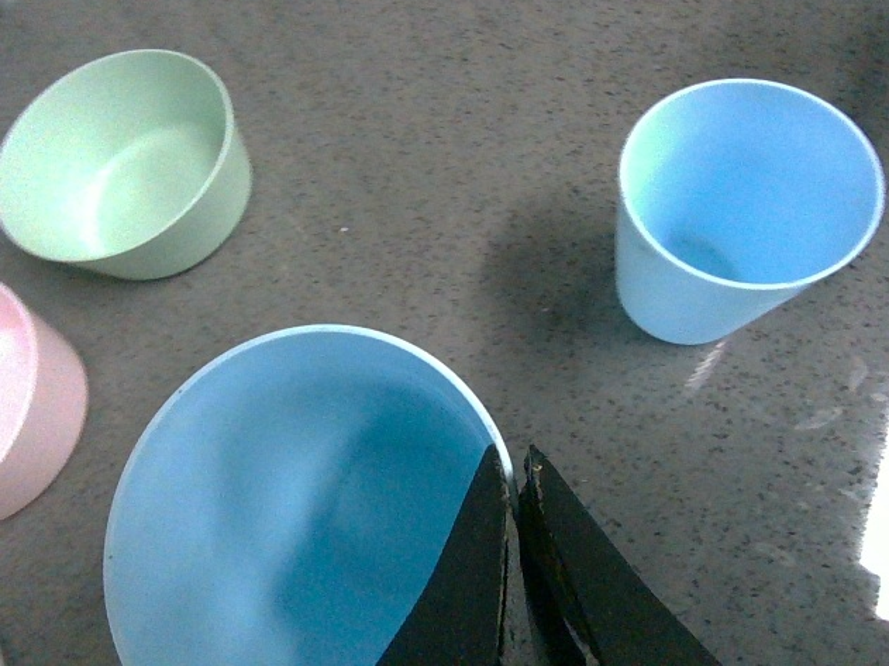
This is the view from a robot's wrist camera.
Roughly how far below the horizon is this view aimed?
68°

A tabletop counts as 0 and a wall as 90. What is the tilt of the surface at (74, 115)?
70°

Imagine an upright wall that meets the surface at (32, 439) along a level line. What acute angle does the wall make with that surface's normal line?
86°

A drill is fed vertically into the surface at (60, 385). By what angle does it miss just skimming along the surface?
10°

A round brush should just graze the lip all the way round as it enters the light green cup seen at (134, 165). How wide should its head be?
11.8 cm

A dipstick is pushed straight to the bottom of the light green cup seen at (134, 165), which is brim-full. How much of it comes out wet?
4.1 cm

